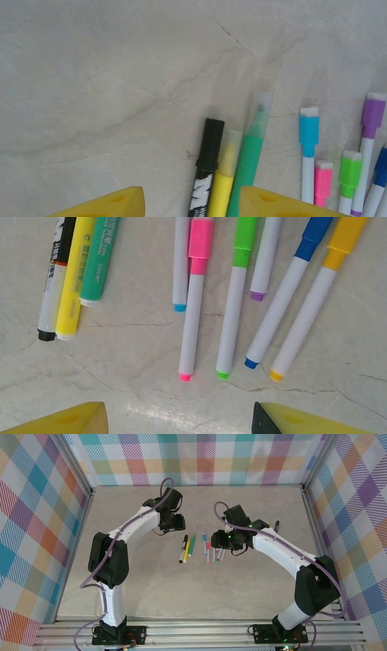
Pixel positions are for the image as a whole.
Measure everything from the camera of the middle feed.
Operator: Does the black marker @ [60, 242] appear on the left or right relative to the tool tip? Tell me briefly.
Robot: Going by the photo, left.
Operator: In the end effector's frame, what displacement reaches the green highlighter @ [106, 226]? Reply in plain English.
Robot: 0.051 meters to the left, 0.020 meters up and 0.157 meters forward, gripper frame.
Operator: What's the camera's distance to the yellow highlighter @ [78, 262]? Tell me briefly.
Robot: Looks like 0.235 meters.
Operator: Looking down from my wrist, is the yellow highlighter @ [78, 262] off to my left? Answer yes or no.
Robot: Yes.
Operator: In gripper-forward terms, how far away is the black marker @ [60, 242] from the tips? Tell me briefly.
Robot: About 0.163 meters along the axis.
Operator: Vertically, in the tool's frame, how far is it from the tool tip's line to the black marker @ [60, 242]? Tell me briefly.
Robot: Should be 0.007 meters up.
